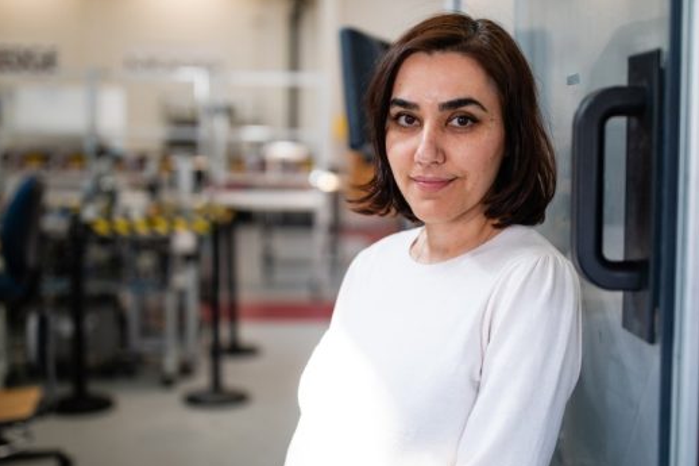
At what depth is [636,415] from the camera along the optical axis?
1.05m

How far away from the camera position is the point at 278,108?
12635mm

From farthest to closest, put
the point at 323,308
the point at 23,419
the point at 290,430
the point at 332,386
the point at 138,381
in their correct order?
the point at 323,308 > the point at 138,381 > the point at 290,430 > the point at 23,419 > the point at 332,386

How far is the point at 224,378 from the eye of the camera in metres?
5.04

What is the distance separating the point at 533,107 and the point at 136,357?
4.51 m

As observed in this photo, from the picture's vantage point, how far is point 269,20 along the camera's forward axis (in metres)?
12.6

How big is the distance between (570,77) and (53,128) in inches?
269

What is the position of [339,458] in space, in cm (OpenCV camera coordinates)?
(-1, 30, 118)

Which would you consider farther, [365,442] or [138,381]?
[138,381]

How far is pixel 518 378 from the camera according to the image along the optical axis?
3.22 feet

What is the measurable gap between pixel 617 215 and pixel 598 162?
6.2 inches

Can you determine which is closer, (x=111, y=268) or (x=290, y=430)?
(x=290, y=430)

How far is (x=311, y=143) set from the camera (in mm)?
12173

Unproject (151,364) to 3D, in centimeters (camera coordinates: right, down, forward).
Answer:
(-117, 78, 534)

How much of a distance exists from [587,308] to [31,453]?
291cm

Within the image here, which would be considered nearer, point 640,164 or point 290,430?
point 640,164

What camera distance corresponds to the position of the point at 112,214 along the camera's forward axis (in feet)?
15.7

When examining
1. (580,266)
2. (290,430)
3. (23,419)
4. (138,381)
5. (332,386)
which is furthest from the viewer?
(138,381)

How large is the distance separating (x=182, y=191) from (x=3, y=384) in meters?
1.44

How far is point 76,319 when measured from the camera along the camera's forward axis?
4.39 metres

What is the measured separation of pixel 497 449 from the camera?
98cm

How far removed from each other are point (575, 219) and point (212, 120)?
5388 millimetres

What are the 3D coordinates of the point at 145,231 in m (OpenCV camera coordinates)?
(-1.06, -0.01, 4.68)
